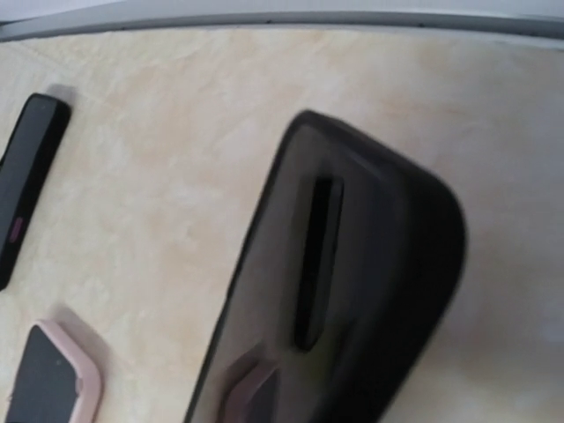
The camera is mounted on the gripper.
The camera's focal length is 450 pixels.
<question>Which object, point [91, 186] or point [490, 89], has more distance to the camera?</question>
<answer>Point [91, 186].</answer>
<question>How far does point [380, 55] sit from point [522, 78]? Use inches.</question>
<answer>2.2 inches.</answer>
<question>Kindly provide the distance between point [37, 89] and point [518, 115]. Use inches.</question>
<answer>14.7 inches.</answer>
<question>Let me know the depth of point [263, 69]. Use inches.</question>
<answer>7.9 inches.</answer>
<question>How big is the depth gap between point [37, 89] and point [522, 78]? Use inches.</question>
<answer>8.9 inches.</answer>
